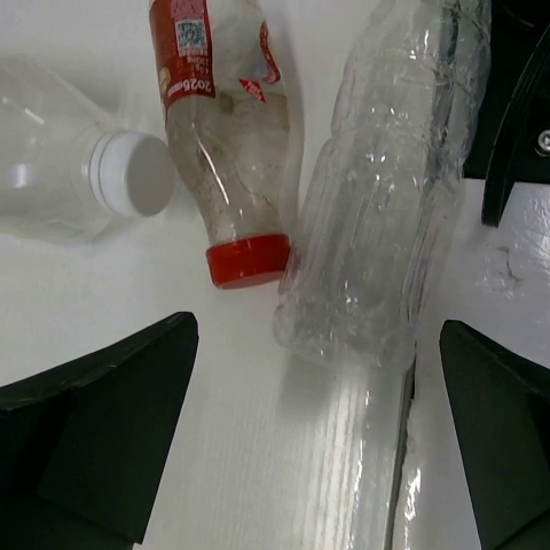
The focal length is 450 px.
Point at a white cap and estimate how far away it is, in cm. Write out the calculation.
Position in the image: (132, 165)
Endpoints: (132, 132), (132, 215)
Size in the image = 215 − 132 = 83 px
Physical size ≈ 3.8 cm
Distance from the camera = focal length × physical size ÷ size in the image = 450 × 3.8 ÷ 83 = 20.6 cm
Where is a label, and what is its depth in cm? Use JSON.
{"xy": [180, 22], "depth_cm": 20.6}
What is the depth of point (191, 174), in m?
0.21
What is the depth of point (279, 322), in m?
0.23
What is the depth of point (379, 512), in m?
0.21
